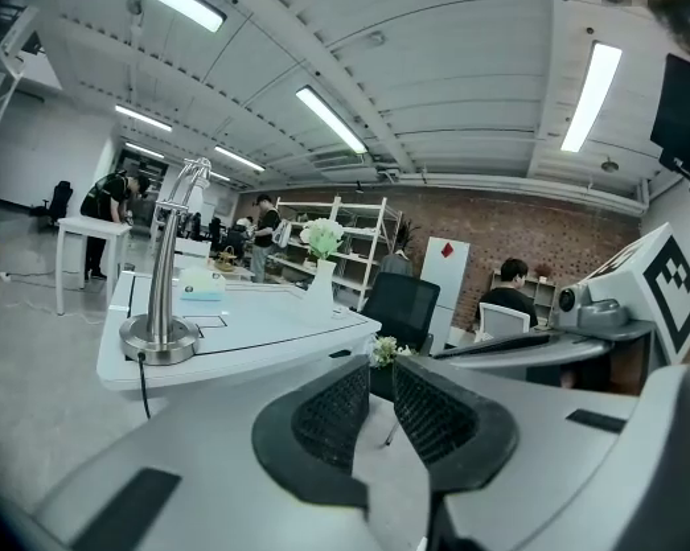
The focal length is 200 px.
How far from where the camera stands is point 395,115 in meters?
1.975

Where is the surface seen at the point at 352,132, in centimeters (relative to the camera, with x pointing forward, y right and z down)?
(210.3, 3.9, -174.6)

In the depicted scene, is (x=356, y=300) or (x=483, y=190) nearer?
(x=483, y=190)

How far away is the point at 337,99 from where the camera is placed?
1.973m

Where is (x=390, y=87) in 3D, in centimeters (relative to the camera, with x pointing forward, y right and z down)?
(154.9, 41.0, -198.2)

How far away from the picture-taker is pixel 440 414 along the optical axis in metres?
0.069

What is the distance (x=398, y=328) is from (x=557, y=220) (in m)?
2.805

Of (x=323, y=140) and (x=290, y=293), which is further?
(x=323, y=140)

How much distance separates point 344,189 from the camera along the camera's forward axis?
409.2 centimetres

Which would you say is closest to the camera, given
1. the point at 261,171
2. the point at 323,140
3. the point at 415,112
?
the point at 415,112

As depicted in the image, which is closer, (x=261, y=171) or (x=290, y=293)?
(x=290, y=293)

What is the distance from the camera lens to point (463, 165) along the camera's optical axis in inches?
99.64

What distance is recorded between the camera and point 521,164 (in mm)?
1857

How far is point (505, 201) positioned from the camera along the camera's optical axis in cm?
222.8

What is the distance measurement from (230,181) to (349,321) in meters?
6.243

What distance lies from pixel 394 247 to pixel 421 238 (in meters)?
0.466

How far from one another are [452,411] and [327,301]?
55.0 cm

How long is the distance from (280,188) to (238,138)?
1.961 metres

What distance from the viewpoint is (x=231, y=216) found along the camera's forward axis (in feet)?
18.853

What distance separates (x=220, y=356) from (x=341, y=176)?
3.939m

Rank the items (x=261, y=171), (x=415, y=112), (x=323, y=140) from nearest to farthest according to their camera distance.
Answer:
(x=415, y=112), (x=323, y=140), (x=261, y=171)

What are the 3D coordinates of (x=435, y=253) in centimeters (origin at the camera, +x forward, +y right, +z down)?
(231.3, 112.7, -27.2)

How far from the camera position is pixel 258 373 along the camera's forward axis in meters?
0.374
